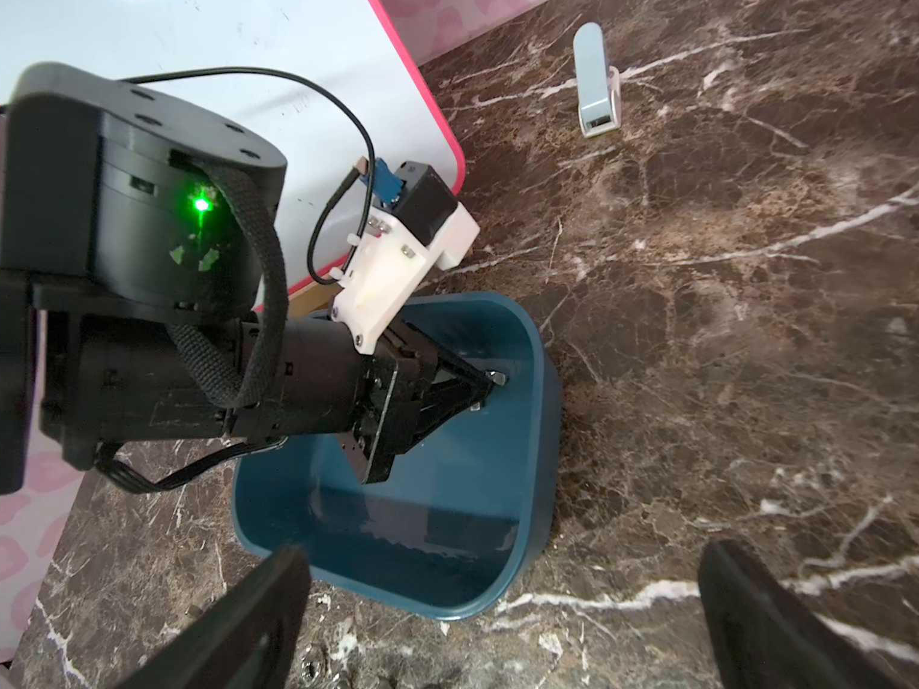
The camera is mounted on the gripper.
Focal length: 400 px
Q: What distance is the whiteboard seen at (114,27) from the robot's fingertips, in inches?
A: 14.7 in
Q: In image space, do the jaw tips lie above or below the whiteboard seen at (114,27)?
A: below
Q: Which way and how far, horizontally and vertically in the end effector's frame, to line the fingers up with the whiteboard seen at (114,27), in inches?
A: 9.6 in left, 5.5 in up
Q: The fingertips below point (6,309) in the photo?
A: yes
